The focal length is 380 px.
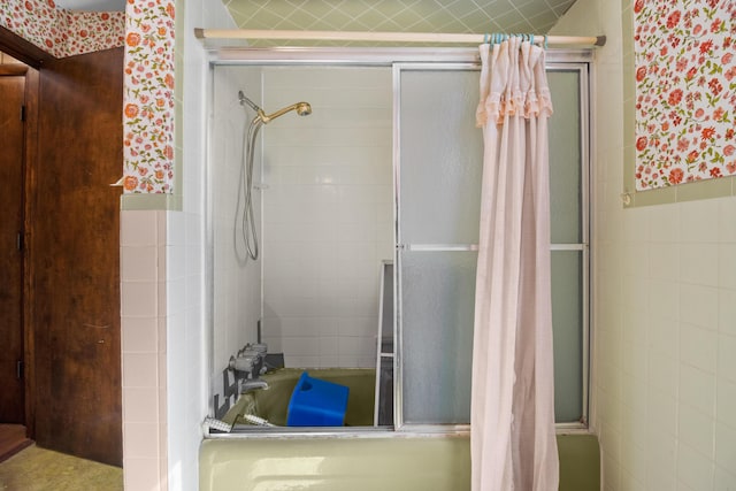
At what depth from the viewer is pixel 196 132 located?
1.38m

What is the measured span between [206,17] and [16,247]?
5.81 feet

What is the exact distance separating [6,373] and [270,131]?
207cm

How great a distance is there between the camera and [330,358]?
2.43 m

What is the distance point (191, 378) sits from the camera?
133cm

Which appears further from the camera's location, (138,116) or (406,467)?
(406,467)

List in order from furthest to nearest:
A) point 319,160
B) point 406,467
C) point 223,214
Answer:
point 319,160
point 223,214
point 406,467

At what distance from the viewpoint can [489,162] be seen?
133 cm

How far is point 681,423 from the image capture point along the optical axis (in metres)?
1.05

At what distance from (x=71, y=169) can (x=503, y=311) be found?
204cm

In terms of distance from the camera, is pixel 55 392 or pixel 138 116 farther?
pixel 55 392

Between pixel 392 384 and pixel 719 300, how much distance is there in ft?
3.63

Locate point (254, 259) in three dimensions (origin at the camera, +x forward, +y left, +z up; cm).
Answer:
(223, 67, -8)

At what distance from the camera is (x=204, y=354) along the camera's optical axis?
144cm

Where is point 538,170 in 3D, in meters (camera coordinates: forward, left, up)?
(1.32, -0.60, 0.26)

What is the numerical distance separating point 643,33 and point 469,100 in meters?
0.55

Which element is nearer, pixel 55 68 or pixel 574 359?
pixel 574 359

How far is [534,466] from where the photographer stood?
1334 mm

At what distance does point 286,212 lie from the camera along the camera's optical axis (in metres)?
2.41

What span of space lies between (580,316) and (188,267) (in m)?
1.46

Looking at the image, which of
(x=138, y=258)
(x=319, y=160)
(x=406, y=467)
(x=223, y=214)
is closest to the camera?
(x=138, y=258)

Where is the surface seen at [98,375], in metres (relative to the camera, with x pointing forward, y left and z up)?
(1.79, 1.27, -0.61)

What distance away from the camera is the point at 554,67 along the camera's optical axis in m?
1.44
